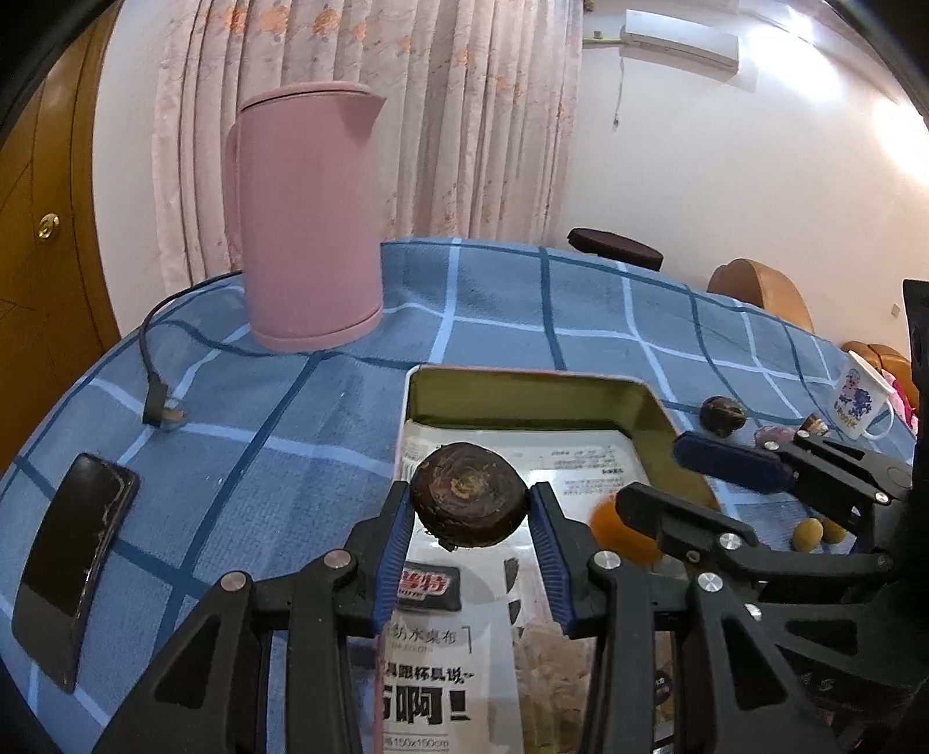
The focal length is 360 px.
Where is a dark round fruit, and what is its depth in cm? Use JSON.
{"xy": [470, 501], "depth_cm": 10.5}
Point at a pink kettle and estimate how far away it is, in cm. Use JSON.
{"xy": [308, 214], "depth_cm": 22.5}
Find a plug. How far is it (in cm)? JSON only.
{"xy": [162, 413], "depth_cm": 18.3}
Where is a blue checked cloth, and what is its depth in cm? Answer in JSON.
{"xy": [522, 325], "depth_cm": 36.2}
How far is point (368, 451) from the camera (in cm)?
20.0
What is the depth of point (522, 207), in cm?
190.6
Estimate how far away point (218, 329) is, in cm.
28.5
